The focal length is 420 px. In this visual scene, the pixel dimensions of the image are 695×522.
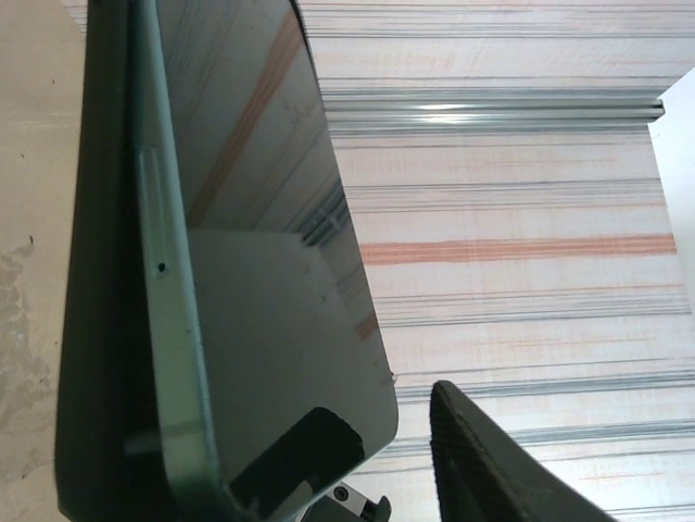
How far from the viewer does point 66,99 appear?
0.52 m

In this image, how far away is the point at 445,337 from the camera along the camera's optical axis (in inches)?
26.55

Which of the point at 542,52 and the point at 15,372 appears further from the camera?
the point at 542,52

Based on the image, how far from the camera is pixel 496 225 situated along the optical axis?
2.380 ft

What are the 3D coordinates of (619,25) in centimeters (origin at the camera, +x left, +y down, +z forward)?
(-39.6, -33.3, 60.0)

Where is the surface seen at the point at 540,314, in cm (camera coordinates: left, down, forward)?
(-32.4, 9.3, 69.2)

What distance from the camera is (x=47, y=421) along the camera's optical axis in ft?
1.53

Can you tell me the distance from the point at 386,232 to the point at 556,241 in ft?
0.97

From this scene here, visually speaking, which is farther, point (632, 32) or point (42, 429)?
point (632, 32)

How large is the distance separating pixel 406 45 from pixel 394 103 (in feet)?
0.42

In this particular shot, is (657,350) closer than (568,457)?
No

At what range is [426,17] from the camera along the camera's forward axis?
57.0cm

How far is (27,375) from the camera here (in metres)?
0.44

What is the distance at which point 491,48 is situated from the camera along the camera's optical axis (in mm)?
630

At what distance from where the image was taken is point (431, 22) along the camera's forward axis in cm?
57.9

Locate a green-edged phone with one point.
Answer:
[261,272]

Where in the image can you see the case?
(98, 272)

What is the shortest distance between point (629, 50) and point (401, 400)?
0.64m

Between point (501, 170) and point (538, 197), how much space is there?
8.0cm
